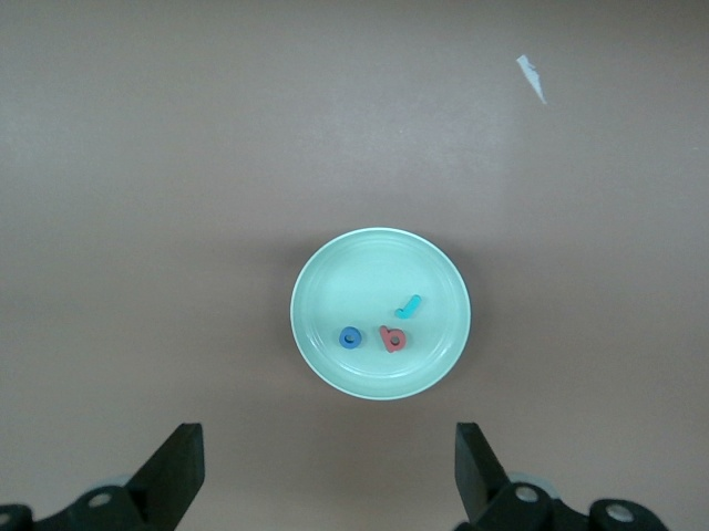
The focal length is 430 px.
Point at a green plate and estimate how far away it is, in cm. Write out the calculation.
Location: (362, 276)
Edges: (317, 251), (442, 375)
Apparent span = √((442 - 317)² + (375 - 251)²) = 176 px
True span ≈ 19.8 cm
Distance = focal length × true span / apparent span = 430 × 19.8 / 176 = 48.4 cm
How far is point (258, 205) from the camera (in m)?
0.485
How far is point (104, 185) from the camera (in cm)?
49.5
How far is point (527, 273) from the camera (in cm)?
47.6
